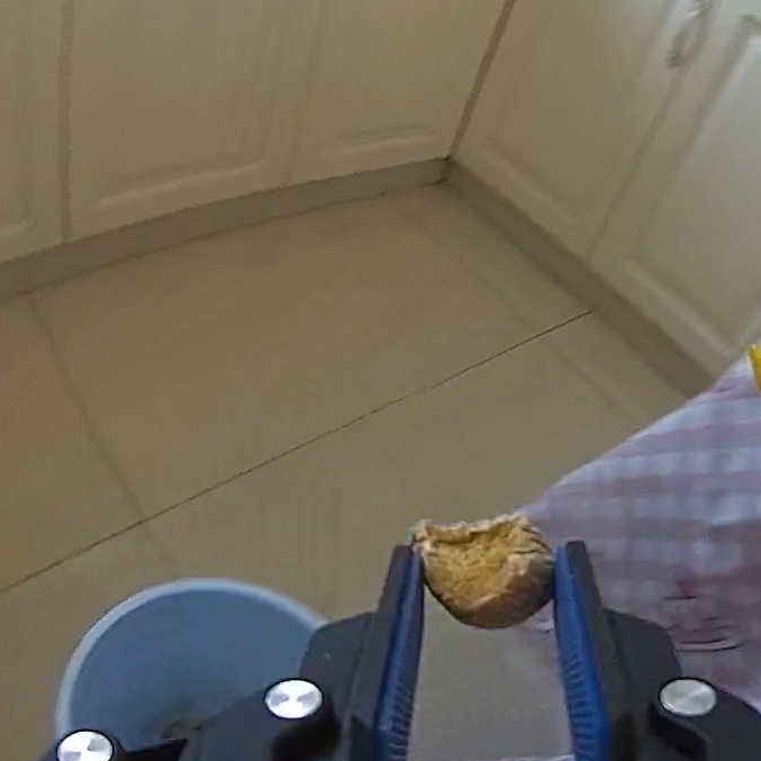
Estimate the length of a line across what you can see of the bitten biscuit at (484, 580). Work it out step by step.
Physical size ≈ 2.0 cm
Edge pixels: (479, 520), (488, 628)
Size in the image = √((488 − 479)² + (628 − 520)²) = 108 px
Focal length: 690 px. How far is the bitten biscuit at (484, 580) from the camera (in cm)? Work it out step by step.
Distance = focal length × physical size / size in the image = 690 × 2.0 / 108 = 12.8 cm
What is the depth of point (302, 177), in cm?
122.8
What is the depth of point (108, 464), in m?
0.816
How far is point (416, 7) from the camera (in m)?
1.094
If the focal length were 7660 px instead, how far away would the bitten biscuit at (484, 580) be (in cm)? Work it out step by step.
Distance = focal length × physical size / size in the image = 7660 × 2.0 / 108 = 141.9 cm
